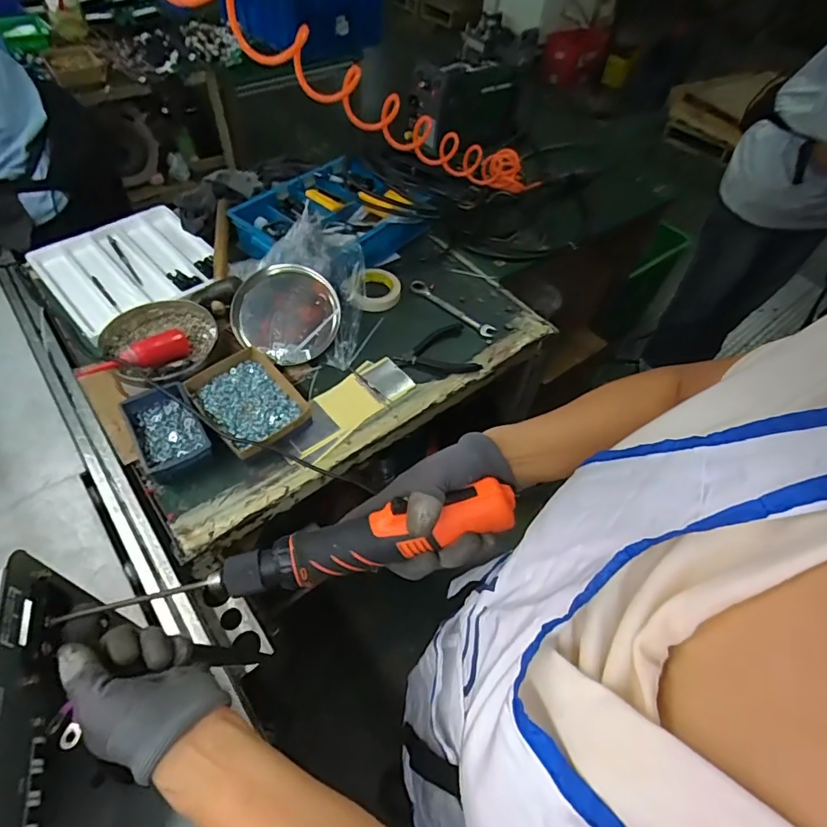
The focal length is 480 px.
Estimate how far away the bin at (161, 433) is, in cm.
74.5
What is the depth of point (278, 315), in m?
0.865
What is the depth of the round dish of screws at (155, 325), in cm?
83.2
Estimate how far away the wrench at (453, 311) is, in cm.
99.5
